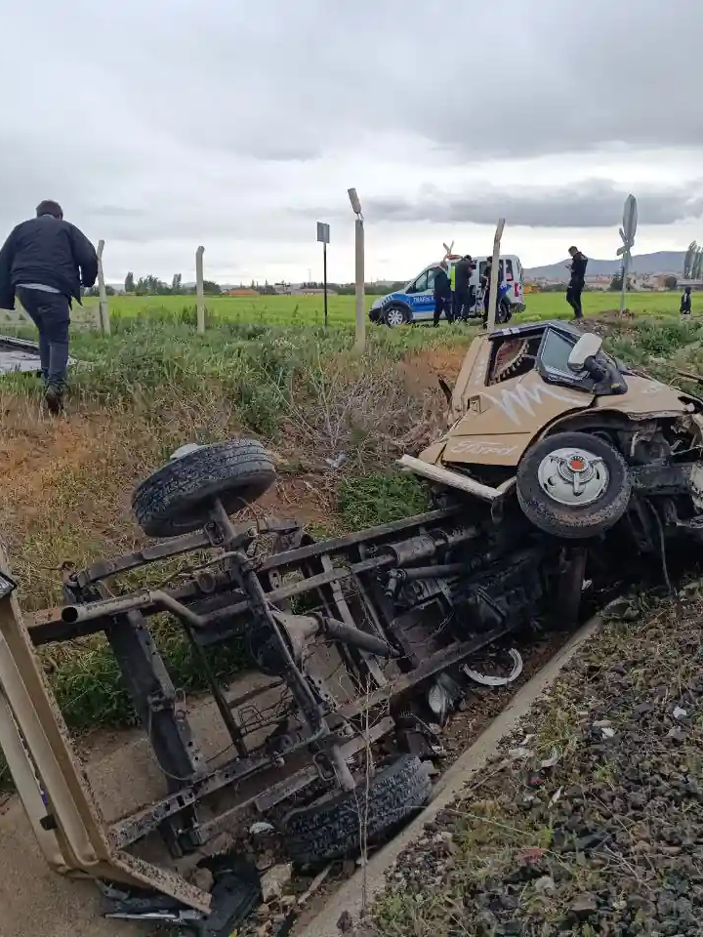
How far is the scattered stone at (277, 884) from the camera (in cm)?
356.1
